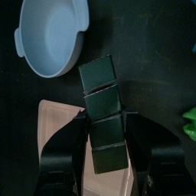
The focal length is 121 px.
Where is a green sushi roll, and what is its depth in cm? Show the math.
Pixel: (102, 107)
Opposite edges: (86, 110), (118, 98)
Size in the image = sqrt((118 - 86)**2 + (110 - 98)**2) = 34 px
Actual size ~ 3.3 cm
Distance from the camera = focal length * actual size / size in the image = 121 * 3.3 / 34 = 11.7 cm
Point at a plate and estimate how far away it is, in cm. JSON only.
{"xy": [61, 115], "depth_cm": 24.2}
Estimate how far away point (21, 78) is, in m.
0.280
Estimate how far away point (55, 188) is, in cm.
6.5
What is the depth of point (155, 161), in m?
0.071
